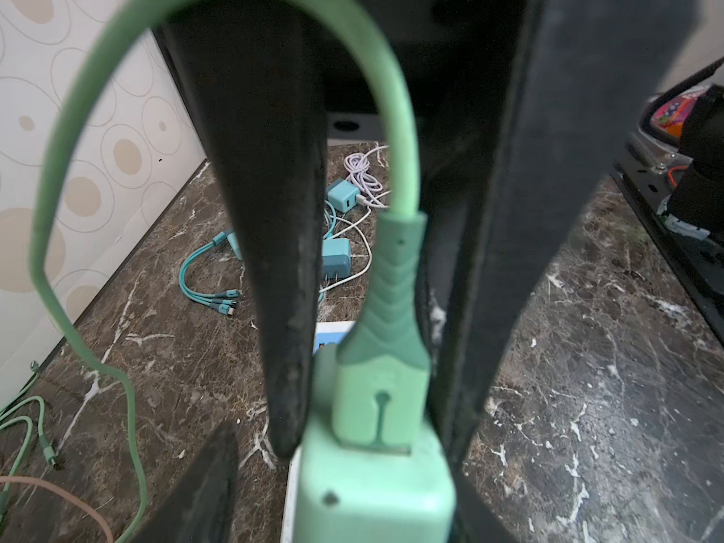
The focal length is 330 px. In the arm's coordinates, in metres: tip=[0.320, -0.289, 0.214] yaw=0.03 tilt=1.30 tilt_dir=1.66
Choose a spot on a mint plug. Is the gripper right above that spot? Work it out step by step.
Mint plug: at (375, 495)
Going straight down, the gripper lands at: (322, 435)
Gap right in the picture ~ 0.016 m
Gap up in the picture ~ -0.022 m
Picture right, in the arm's axes = (cos(yaw), sin(yaw)) = (cos(0.03), sin(0.03)) = (1.000, 0.030)
Picture up, in the arm's axes = (-sin(yaw), cos(yaw)) = (-0.030, 1.000)
Move = gap right * picture right + gap up * picture up = 0.016 * (1.000, 0.030) + (-0.022) * (-0.030, 1.000) = (0.017, -0.022) m
New position = tip + move = (0.320, -0.289) + (0.017, -0.022) = (0.337, -0.311) m
Length of the move = sqrt(0.017**2 + (-0.022)**2) = 0.028 m
Lined up (within 0.02 m)? 0.028 >= 0.02, so no
